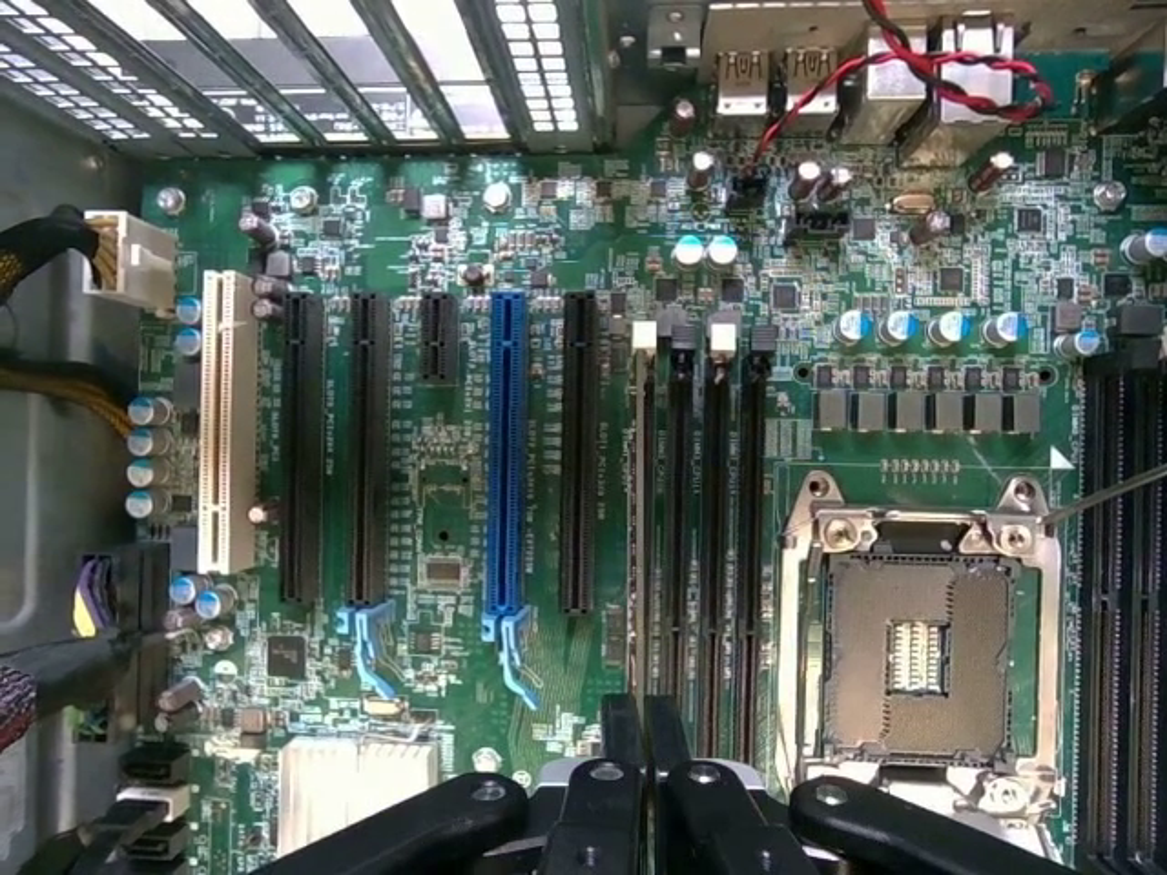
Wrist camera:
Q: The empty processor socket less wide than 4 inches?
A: Yes.
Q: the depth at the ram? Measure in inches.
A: Around 8.1 inches.
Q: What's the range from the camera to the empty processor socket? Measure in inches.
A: Around 7.9 inches.
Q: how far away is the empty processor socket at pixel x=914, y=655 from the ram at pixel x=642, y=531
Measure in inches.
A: Around 3.3 inches.
